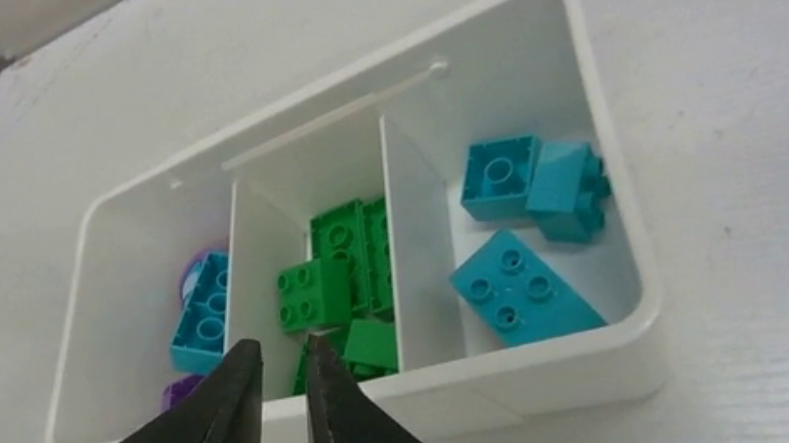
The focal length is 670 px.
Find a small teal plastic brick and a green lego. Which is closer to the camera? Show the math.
Small teal plastic brick: at (522, 299), depth ≈ 24.4 cm
Green lego: at (313, 287), depth ≈ 31.7 cm
Comparison: 24.4 < 31.7
Closer to the camera: small teal plastic brick
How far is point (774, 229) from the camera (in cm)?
24.3
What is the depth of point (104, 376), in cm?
33.7
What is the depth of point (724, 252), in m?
0.250
